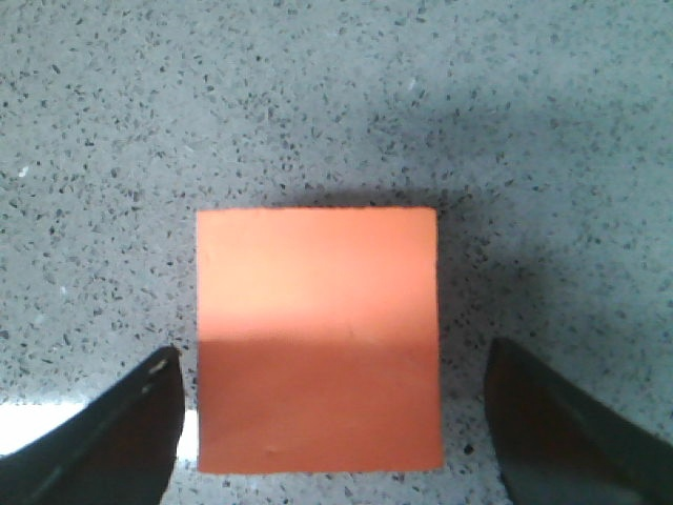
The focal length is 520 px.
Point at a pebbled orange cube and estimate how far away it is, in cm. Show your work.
Location: (319, 331)
Opposite edges: (318, 209), (320, 471)
Span in pixels = √((320 − 318)² + (471 − 209)²) = 262 px
Physical span ≈ 6.1 cm
Distance = focal length × physical span ÷ span in pixels = 520 × 6.1 ÷ 262 = 12.1 cm
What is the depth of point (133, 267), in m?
0.183
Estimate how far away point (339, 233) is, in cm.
12.7
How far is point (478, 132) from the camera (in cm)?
19.4
